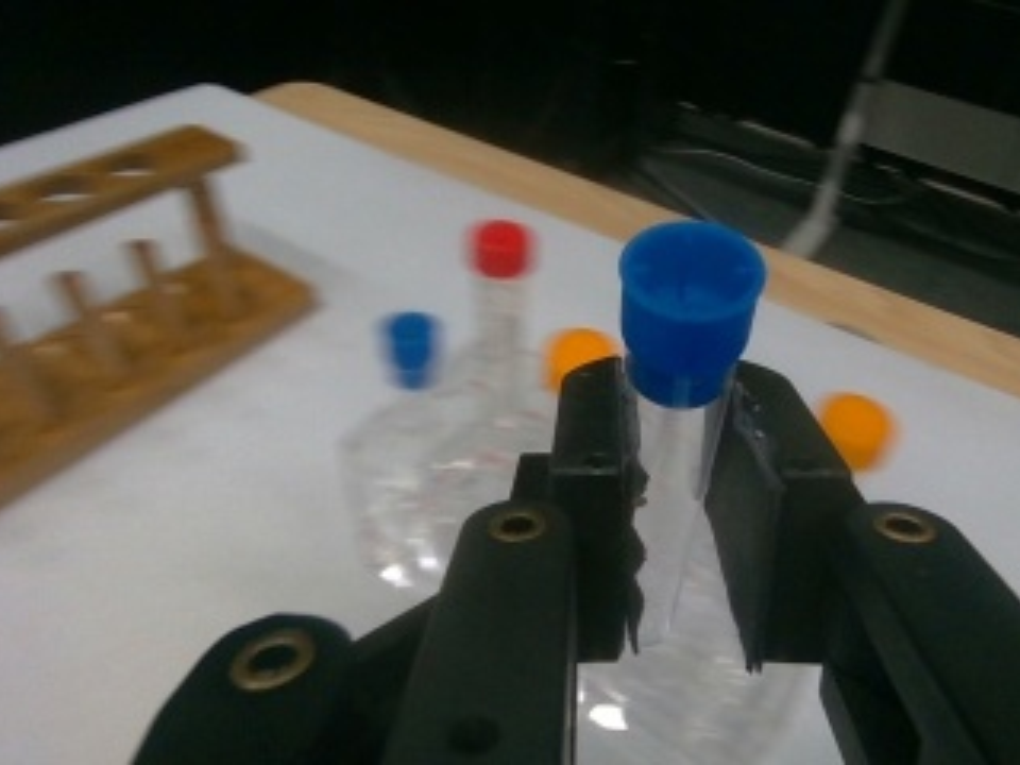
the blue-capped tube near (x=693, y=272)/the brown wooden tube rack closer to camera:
the blue-capped tube
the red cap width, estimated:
1.8 centimeters
